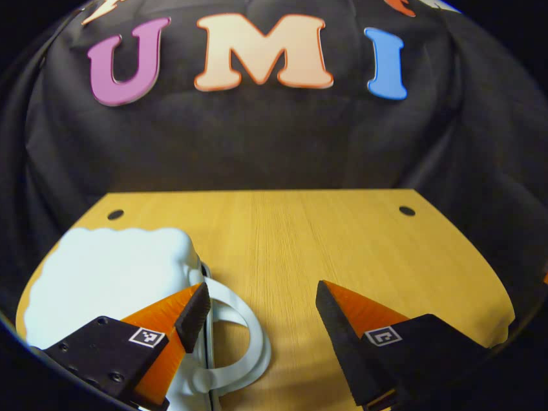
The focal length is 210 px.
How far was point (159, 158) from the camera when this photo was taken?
520 millimetres

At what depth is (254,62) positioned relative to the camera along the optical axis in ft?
1.301

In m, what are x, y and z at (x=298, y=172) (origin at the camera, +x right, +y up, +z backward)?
(0.074, 0.112, -0.602)

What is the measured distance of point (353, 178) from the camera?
634 mm

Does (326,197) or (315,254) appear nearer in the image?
(315,254)

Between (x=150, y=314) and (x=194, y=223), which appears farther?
(x=194, y=223)

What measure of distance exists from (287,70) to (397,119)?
0.384m

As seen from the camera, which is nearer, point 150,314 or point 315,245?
point 150,314

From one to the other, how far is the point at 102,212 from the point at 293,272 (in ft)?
1.901

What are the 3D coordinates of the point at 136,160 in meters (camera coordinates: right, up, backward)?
(-0.413, 0.153, -0.511)

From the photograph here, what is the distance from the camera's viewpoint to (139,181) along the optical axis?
55.4 centimetres

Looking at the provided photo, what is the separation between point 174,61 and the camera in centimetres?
35.7

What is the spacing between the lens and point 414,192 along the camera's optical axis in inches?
23.90

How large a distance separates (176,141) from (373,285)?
23.65 inches

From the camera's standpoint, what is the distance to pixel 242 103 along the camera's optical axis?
1.521 ft

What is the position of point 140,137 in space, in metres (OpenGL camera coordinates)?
(-0.378, 0.220, -0.470)

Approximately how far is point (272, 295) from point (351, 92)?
0.586 metres

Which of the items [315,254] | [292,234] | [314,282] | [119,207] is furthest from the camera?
[119,207]

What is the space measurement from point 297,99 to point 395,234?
1.481 ft

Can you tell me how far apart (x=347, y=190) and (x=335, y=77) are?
385mm

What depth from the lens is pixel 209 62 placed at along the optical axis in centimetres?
37.9

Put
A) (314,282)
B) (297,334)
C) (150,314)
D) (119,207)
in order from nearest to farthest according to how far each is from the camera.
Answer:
1. (150,314)
2. (297,334)
3. (314,282)
4. (119,207)

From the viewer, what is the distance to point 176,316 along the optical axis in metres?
0.088
